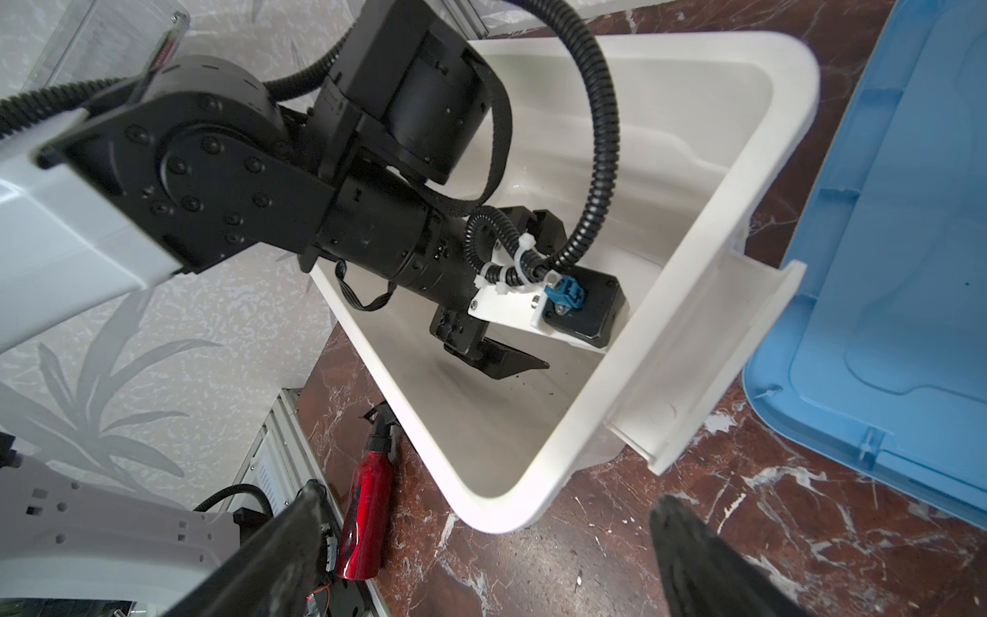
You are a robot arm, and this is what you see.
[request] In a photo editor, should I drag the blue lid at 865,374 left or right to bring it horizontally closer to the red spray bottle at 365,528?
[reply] left
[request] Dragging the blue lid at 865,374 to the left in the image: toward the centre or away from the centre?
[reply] toward the centre
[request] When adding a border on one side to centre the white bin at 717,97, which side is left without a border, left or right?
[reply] left
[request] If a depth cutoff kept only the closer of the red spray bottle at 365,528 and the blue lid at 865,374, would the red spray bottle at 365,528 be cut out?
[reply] yes
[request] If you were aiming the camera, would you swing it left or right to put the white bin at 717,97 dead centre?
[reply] right
